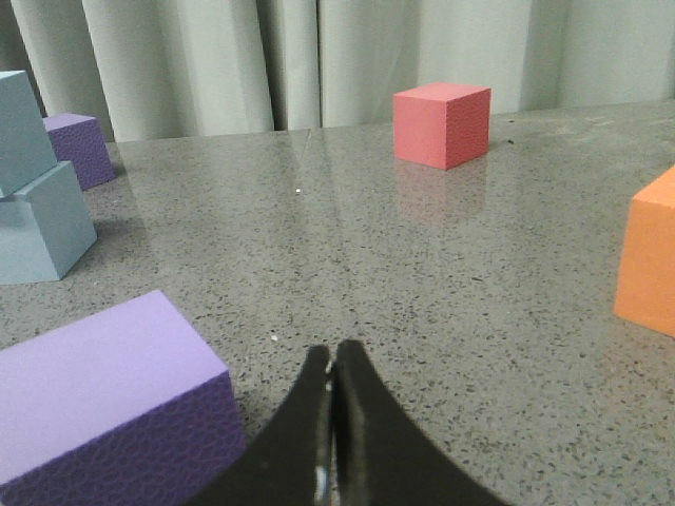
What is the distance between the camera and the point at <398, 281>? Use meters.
0.297 m

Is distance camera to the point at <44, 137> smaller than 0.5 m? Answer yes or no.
yes

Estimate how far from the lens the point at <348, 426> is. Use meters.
0.086 m

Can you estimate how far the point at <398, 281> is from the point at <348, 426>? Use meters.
0.214 m

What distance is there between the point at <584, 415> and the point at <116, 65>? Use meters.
0.589 m

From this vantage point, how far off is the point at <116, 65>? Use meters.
0.597 m

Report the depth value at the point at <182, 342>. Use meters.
0.166 m

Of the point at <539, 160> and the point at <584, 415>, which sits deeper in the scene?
the point at <539, 160>

